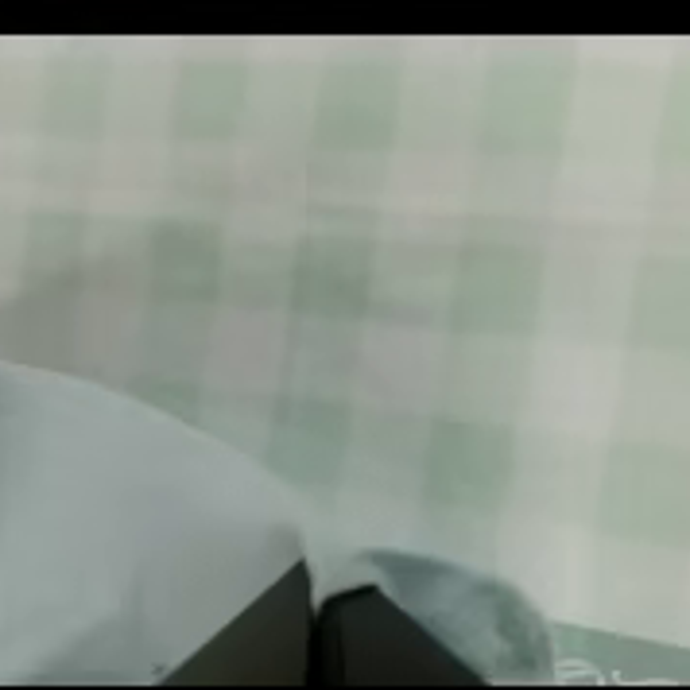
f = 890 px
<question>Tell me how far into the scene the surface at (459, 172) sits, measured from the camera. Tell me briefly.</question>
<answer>It's roughly 0.419 metres from the lens.</answer>
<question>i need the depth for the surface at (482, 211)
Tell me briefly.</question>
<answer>I'd say 0.415 metres.</answer>
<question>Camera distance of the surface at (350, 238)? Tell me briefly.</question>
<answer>It's roughly 0.431 metres from the lens.</answer>
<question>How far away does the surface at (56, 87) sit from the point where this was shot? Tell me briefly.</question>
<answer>Somewhere near 0.483 metres.</answer>
